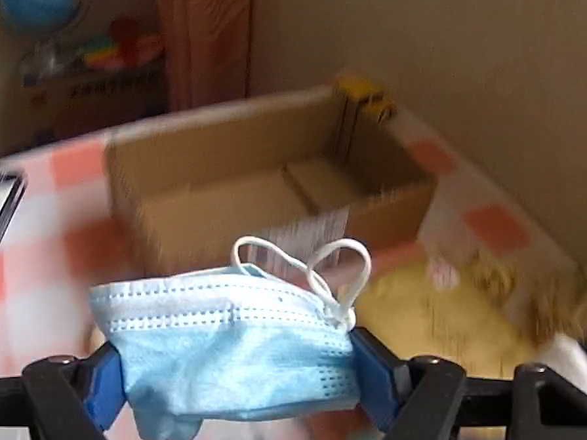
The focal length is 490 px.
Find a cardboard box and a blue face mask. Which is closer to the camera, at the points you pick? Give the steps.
Cardboard box: at (300, 171), depth: about 45.0 cm
Blue face mask: at (231, 342), depth: about 12.0 cm
Compare the depths: 12.0 < 45.0
Answer: blue face mask
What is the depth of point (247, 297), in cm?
12.4
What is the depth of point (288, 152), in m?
0.444
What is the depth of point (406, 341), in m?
0.254
